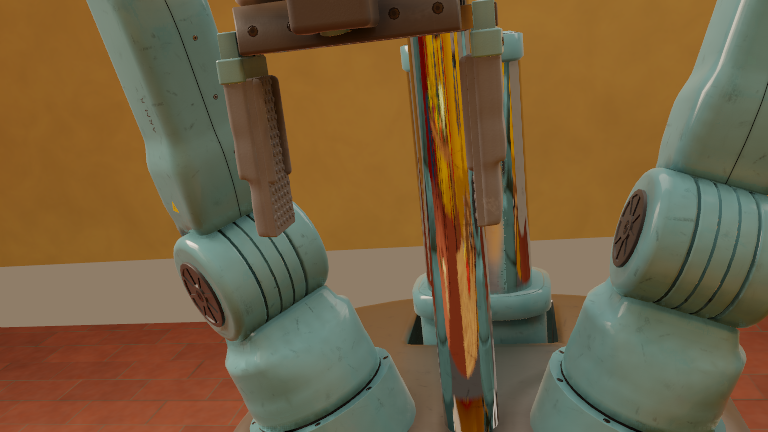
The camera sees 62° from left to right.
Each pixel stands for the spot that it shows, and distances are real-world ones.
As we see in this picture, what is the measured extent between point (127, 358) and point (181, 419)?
0.735 metres

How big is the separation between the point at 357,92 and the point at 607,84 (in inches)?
58.70

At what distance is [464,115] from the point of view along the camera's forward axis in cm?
27.4

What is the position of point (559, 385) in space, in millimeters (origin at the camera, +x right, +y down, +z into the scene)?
(149, 144, 544)

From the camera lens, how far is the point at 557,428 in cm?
54.0

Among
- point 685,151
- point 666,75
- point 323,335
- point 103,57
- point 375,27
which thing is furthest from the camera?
point 103,57

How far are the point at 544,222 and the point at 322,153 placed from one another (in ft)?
4.851

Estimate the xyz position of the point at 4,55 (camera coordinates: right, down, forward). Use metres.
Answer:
(-2.582, -1.092, 4.350)

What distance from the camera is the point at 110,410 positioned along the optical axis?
2.564 metres

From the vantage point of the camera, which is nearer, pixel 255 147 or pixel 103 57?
pixel 255 147

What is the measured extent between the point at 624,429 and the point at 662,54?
3.586 metres

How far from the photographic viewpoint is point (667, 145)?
0.531 metres

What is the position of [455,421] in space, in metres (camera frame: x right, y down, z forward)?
(0.065, 0.187, 0.583)

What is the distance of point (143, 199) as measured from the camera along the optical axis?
4.460 m

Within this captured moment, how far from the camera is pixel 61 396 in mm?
2724

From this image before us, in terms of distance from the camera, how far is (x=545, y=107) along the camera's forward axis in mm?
3817

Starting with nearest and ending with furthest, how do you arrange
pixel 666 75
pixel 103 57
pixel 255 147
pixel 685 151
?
pixel 255 147, pixel 685 151, pixel 666 75, pixel 103 57

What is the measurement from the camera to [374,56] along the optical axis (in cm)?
391.4

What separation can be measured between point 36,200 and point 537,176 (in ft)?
11.555

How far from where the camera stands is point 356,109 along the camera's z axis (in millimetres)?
4022

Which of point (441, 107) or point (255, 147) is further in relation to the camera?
point (441, 107)

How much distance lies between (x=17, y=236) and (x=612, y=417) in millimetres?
5113

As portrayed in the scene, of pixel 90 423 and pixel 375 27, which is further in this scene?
pixel 90 423
